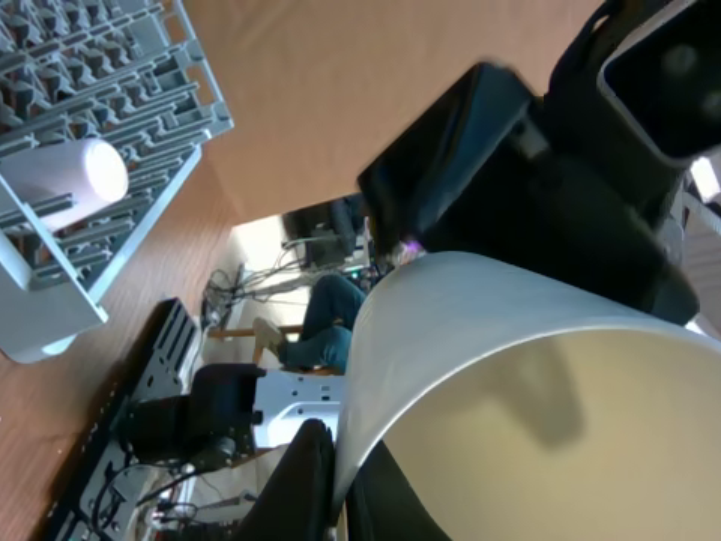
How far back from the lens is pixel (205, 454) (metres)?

The camera is 0.446 m from pixel (205, 454).

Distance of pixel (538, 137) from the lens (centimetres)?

Depth: 17.5 cm.

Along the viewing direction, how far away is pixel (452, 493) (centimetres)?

The depth is 12.7 cm.

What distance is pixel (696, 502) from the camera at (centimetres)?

I'd estimate 9.8 cm.

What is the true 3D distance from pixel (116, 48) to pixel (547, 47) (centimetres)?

About 64.8 cm.

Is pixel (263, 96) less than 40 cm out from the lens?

no

